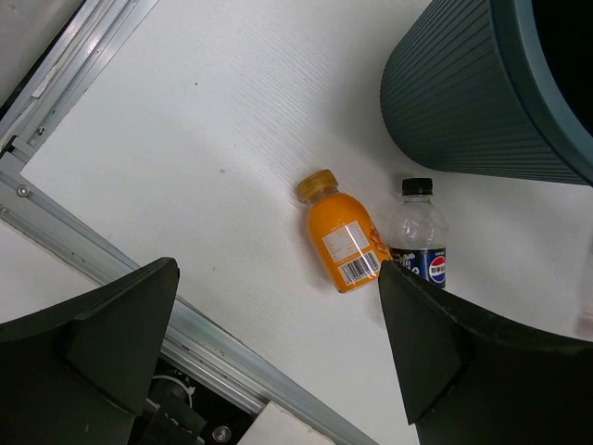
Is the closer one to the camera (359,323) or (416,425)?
(416,425)

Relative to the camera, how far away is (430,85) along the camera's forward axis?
0.859ft

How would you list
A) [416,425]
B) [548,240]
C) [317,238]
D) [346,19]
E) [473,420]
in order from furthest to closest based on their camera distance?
[548,240]
[346,19]
[317,238]
[416,425]
[473,420]

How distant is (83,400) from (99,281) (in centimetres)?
33.8

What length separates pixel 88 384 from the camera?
0.09 metres

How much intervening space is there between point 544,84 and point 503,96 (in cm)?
3.4

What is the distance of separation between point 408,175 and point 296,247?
0.15 metres

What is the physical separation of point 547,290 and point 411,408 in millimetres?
423

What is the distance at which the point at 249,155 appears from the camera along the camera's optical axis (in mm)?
382

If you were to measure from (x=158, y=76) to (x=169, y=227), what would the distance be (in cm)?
15.4

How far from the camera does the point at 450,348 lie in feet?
0.27

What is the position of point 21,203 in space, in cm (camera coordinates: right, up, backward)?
(-27.7, 2.3, -37.2)

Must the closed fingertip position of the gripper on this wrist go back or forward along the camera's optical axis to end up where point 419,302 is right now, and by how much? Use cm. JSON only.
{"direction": "back", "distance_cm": 4.7}

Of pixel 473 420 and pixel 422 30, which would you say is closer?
pixel 473 420

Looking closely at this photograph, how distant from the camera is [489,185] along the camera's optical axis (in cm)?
41.2

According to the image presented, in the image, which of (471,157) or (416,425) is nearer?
(416,425)

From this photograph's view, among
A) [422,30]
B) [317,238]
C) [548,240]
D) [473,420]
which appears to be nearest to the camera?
[473,420]

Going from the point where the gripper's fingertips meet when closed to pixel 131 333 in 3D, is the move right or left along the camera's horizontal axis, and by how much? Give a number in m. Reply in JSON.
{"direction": "left", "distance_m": 0.042}

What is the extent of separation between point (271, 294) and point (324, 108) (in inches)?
8.17

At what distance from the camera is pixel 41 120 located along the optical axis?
37.2cm

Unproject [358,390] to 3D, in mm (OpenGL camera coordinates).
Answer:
(80, -193, -424)

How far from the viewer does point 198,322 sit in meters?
0.40

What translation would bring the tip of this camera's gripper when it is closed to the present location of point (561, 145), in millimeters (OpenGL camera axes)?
(127, 53, -11)

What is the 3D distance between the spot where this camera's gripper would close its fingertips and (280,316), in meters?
0.27

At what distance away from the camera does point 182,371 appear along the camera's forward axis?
404 millimetres

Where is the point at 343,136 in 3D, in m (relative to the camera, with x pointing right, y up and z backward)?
(0.057, 0.095, -0.389)

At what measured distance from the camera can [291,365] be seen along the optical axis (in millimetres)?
412
